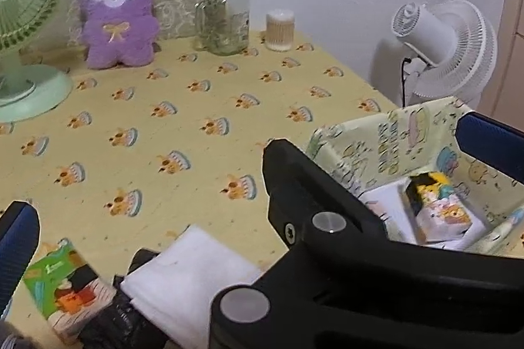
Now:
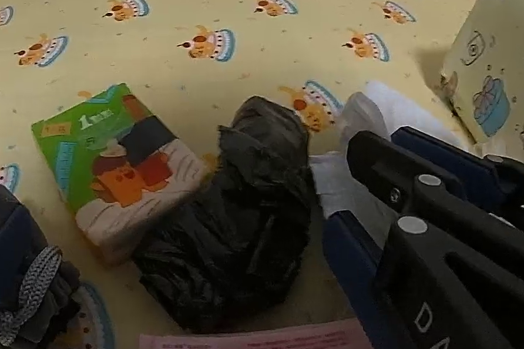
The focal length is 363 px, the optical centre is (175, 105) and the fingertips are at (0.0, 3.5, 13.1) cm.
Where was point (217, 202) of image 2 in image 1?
[115, 311]
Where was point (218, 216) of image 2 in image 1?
[117, 317]
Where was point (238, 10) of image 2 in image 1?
[147, 172]
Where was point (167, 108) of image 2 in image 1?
[96, 253]
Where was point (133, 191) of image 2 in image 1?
[76, 306]
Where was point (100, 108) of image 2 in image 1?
[56, 260]
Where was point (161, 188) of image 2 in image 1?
[90, 304]
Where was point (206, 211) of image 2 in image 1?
[110, 315]
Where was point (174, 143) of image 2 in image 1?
[97, 280]
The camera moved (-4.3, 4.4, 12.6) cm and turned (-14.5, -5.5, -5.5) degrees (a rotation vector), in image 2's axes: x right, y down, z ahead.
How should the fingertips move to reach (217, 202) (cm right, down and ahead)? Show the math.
In image 1: (115, 311)
Lens distortion: too large to triangulate
Estimated depth ≈ 11.9 cm
Right of the camera = (x - centre x) · depth / focal length = (217 - 175) · 11.9 / 363 = 1.4 cm
Down from the camera = (y - centre y) · depth / focal length = (202 - 105) · 11.9 / 363 = 3.2 cm
Offset = (right, down, depth) - fingertips = (1.4, 3.2, 11.9) - (0.0, 3.5, 13.1) = (1.4, -0.3, -1.2) cm
Would the fingertips close on that exact spot? yes
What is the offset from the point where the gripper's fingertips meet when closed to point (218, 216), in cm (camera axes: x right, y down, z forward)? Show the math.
In image 1: (117, 317)
Lens distortion: too large to triangulate
Estimated depth ≈ 11.7 cm
Right of the camera = (x - centre x) · depth / focal length = (218 - 175) · 11.7 / 363 = 1.4 cm
Down from the camera = (y - centre y) · depth / focal length = (216 - 105) · 11.7 / 363 = 3.6 cm
Offset = (right, down, depth) - fingertips = (1.4, 3.6, 11.7) - (0.0, 3.5, 13.1) = (1.4, 0.1, -1.4) cm
Would the fingertips close on that exact spot? yes
